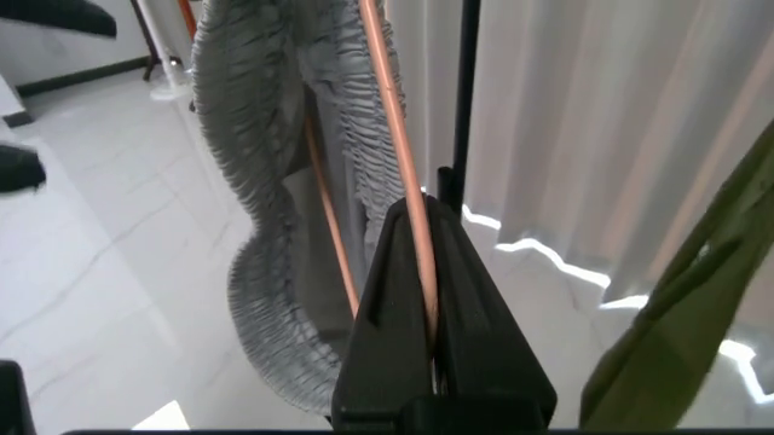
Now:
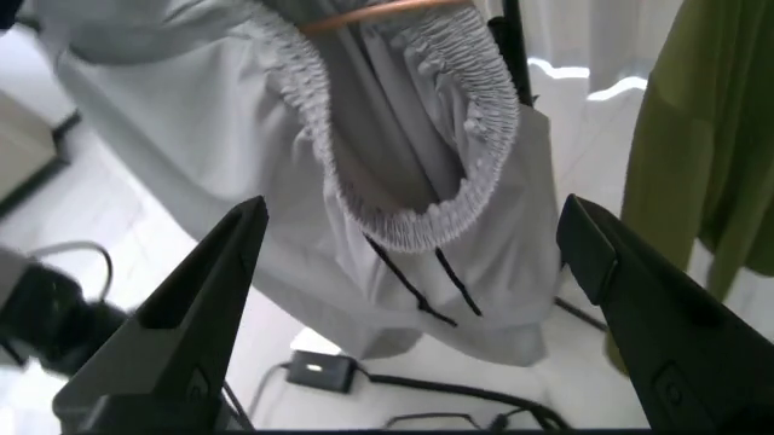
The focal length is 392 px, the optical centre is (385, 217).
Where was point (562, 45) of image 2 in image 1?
[482, 198]
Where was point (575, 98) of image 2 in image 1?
[486, 243]
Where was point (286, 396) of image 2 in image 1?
out of view
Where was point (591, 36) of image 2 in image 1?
[507, 197]
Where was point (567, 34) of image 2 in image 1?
[488, 189]
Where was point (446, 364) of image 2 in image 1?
out of view
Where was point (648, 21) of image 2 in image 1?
[550, 199]
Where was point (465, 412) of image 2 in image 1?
out of view
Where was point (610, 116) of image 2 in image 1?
[511, 267]
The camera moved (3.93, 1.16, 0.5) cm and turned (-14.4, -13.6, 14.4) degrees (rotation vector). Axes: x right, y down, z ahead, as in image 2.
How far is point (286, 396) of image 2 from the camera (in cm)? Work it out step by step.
Match in image 1: out of view, so can't triangulate
Depth by eye ≈ 116.7 cm
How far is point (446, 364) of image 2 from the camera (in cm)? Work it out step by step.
Match in image 1: out of view, so can't triangulate
Depth by eye ≈ 104.0 cm
